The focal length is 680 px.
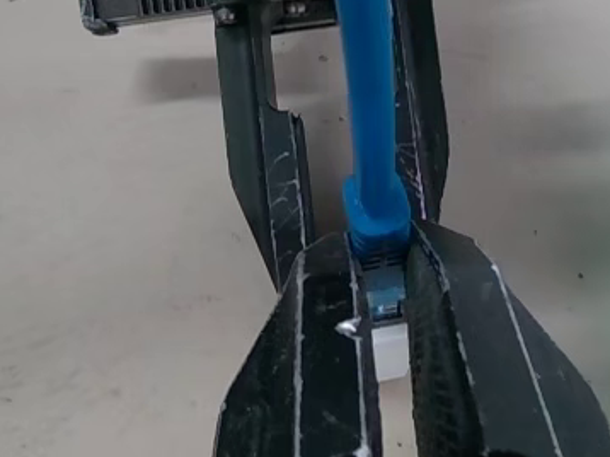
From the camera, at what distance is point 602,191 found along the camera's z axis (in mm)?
164

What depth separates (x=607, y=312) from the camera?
0.507 ft

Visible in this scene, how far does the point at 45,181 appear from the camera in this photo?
0.163 meters

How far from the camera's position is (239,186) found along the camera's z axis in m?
0.137

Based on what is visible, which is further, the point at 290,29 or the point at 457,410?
the point at 290,29

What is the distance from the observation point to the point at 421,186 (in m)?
0.135

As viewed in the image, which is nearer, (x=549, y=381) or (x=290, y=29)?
(x=549, y=381)

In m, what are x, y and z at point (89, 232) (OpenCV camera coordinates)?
(-0.051, 0.001, 0.159)

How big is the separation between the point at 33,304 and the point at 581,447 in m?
0.127

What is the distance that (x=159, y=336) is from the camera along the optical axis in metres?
0.152

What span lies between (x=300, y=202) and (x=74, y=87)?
0.249ft

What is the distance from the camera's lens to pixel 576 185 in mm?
164

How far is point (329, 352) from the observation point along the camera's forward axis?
68mm

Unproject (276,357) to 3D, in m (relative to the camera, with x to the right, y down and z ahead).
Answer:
(-0.003, 0.013, 0.070)

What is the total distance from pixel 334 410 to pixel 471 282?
24 mm

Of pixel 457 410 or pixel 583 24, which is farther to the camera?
pixel 583 24

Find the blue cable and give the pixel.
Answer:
(353,24)
